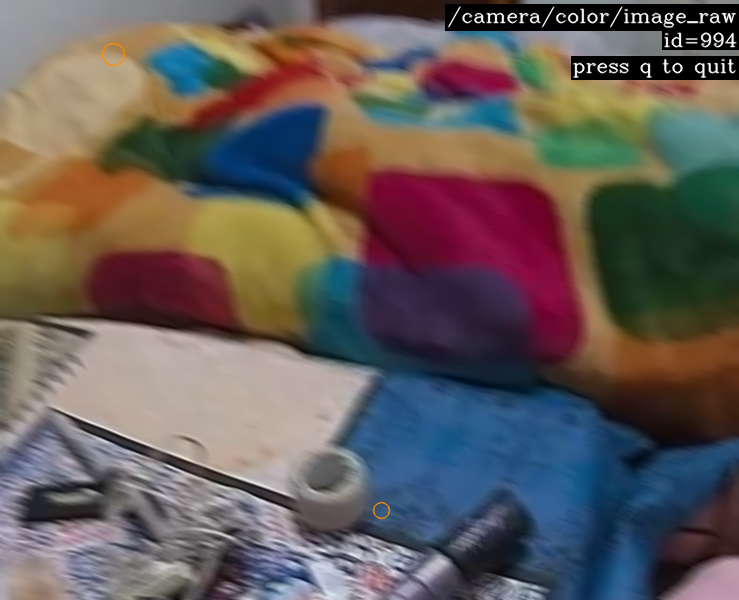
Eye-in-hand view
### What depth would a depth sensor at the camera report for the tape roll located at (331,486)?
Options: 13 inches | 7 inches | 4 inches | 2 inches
13 inches

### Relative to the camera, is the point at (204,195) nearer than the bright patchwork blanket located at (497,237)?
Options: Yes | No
No

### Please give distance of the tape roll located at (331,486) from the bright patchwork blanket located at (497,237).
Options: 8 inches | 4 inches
8 inches

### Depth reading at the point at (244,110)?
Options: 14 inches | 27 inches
27 inches

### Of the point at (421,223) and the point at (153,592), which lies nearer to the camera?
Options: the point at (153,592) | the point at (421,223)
the point at (153,592)

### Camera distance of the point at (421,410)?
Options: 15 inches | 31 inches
15 inches

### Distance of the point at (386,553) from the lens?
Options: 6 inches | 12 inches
12 inches

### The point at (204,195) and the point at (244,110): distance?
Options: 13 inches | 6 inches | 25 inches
6 inches

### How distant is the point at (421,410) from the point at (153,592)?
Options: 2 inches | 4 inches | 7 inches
7 inches

